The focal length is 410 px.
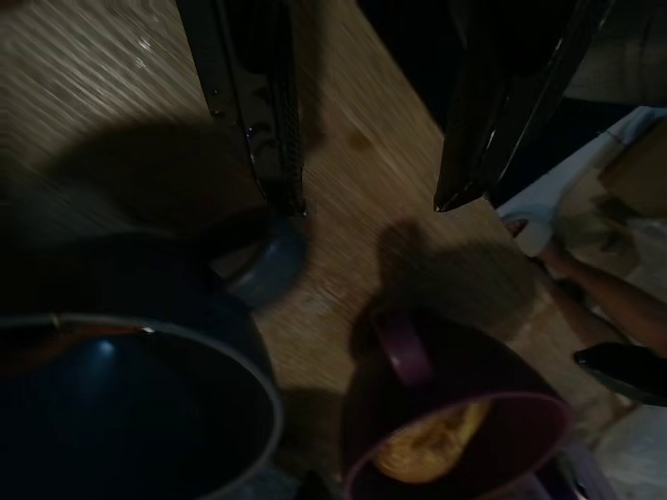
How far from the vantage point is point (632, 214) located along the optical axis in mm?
1064

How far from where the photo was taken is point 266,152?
7.9 cm

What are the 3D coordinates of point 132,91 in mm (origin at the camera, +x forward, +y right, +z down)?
(117, -58, -48)

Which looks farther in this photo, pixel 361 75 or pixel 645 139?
pixel 645 139

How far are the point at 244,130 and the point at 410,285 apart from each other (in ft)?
0.444

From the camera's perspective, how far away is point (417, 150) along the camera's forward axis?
150 mm

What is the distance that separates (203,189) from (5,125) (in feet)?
0.186

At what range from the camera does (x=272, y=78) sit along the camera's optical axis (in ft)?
0.219

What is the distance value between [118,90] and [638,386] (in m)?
0.216

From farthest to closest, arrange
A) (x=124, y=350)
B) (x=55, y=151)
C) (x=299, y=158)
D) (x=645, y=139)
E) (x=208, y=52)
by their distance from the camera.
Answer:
1. (x=645, y=139)
2. (x=124, y=350)
3. (x=55, y=151)
4. (x=299, y=158)
5. (x=208, y=52)

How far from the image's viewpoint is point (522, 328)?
0.243m

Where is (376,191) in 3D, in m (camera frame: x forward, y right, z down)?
(0.157, 0.016, -0.025)

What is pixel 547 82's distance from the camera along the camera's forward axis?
6.5 centimetres

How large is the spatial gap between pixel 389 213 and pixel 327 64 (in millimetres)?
63

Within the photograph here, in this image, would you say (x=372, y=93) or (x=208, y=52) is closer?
(x=208, y=52)

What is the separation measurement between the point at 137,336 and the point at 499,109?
15.0 centimetres

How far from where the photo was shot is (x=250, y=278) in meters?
0.117

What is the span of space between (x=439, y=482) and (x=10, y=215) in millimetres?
220

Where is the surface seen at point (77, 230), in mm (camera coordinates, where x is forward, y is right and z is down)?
(140, -89, -9)

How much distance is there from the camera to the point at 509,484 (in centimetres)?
20.3

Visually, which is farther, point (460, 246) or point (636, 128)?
point (636, 128)

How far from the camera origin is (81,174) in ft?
0.422

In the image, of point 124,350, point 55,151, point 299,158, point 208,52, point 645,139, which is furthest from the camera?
point 645,139
